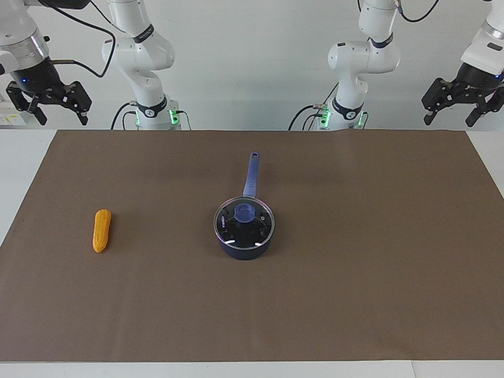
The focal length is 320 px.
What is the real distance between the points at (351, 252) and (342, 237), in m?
0.053
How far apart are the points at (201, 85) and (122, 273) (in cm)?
125.3
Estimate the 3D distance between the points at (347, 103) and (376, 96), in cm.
76.7
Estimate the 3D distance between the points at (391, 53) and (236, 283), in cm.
92.1
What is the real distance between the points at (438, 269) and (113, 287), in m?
0.912
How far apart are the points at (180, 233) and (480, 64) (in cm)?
80.7
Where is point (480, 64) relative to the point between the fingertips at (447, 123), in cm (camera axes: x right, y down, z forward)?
-6.0, -5.9, -17.7
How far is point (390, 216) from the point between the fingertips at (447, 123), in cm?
39.3
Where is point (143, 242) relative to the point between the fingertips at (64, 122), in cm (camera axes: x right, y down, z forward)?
10.2, 31.0, 23.6
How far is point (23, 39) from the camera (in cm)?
52.9
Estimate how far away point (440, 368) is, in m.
0.775
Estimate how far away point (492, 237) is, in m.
0.988
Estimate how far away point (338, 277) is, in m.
0.901
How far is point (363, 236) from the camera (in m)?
0.977
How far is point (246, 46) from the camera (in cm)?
164.6
